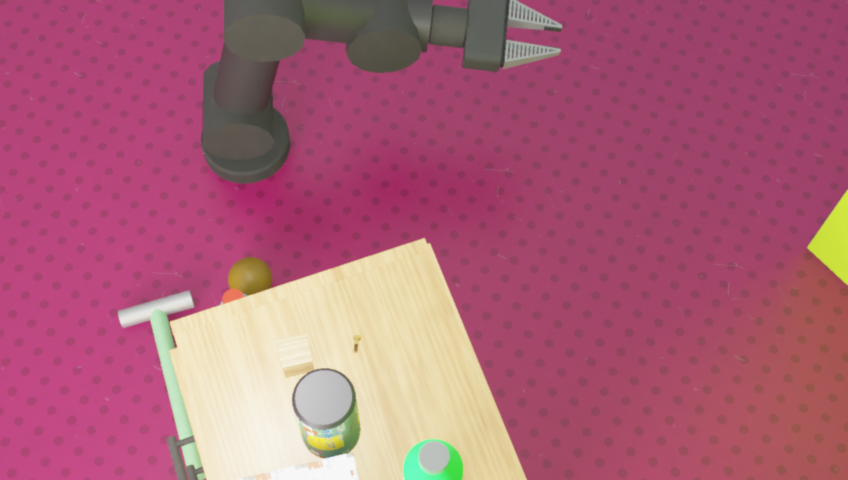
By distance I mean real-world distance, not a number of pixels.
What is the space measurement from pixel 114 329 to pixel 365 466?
0.649 m

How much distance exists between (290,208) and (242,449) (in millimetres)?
642

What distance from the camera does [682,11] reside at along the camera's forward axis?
2.057m

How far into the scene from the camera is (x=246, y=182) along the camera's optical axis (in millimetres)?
1898

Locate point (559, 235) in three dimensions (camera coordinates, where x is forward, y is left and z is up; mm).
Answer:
(1870, -214, 7)

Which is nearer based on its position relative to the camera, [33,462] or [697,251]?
[33,462]

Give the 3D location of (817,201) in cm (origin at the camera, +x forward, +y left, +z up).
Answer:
(189.9, -63.0, 6.2)

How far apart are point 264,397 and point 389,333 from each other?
160 millimetres

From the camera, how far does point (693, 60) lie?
79.26 inches

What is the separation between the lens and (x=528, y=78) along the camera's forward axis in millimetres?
1996

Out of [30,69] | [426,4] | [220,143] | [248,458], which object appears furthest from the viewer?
[30,69]

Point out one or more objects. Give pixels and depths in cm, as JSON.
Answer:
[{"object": "ball", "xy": [250, 276], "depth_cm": 176.5}, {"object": "block", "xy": [295, 355], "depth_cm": 132.1}]

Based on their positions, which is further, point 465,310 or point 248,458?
point 465,310

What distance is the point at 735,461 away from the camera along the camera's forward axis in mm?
1715

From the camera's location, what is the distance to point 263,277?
5.820 feet

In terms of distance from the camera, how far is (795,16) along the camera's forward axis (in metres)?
2.054

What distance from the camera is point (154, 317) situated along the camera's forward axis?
177.9 cm

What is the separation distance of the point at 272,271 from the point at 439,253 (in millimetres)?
261
